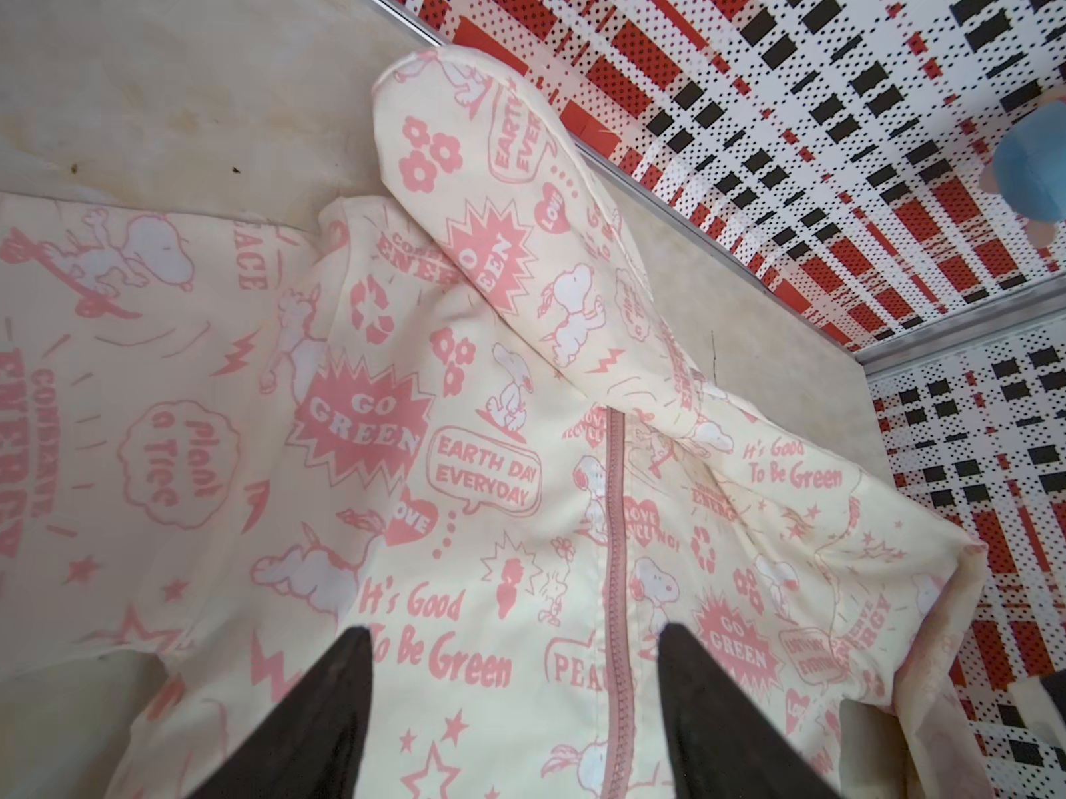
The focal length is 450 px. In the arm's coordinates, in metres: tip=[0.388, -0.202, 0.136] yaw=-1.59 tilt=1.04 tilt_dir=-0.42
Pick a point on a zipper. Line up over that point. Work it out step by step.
Zipper: at (619, 680)
Going straight down, the gripper lands at: (354, 639)
Error right in the picture ≈ 0.140 m
Error up in the picture ≈ -0.020 m
Picture right, in the arm's axes = (cos(yaw), sin(yaw)) = (cos(-1.59), sin(-1.59)) = (-0.019, -1.000)
Picture up, in the arm's axes = (-sin(yaw), cos(yaw)) = (1.000, -0.019)
Move = error right × picture right + error up × picture up = 0.140 × (-0.019, -1.000) + (-0.020) × (1.000, -0.019) = (-0.023, -0.140) m
Goal = tip + move = (0.388, -0.202) + (-0.023, -0.140) = (0.365, -0.342) m
Length of the move = √((-0.023)² + (-0.140)²) = 0.142 m
Lined up before moving (within 0.02 m)? 0.142 ≥ 0.02, so no
